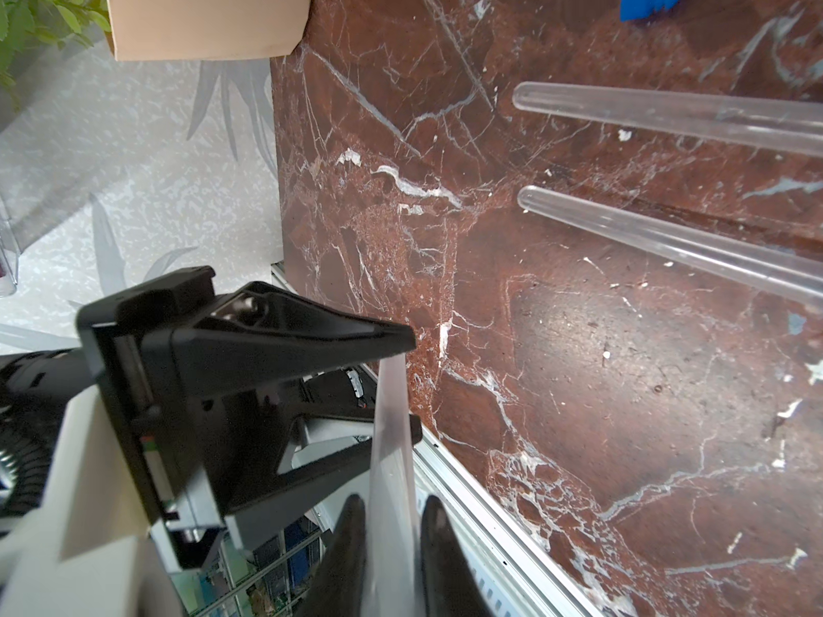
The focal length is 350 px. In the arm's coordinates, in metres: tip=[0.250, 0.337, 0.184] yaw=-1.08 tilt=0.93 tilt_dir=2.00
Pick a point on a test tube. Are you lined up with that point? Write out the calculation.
Test tube: at (798, 277)
Spot straight below the gripper: (394, 507)
Gap right in the image ≈ 0.043 m
Gap up in the image ≈ 0.040 m
Image right, in the arm's axes = (cos(yaw), sin(yaw)) = (cos(-1.08), sin(-1.08)) = (0.471, -0.882)
Image up, in the arm's axes = (-sin(yaw), cos(yaw)) = (0.882, 0.471)
Move = gap right × image right + gap up × image up = 0.043 × (0.471, -0.882) + 0.040 × (0.882, 0.471) = (0.056, -0.019) m
New position = tip + move = (0.250, 0.337) + (0.056, -0.019) = (0.306, 0.318) m
Length of the move = √(0.056² + (-0.019)²) = 0.059 m
Lined up (within 0.02 m)? 0.059 ≥ 0.02, so no
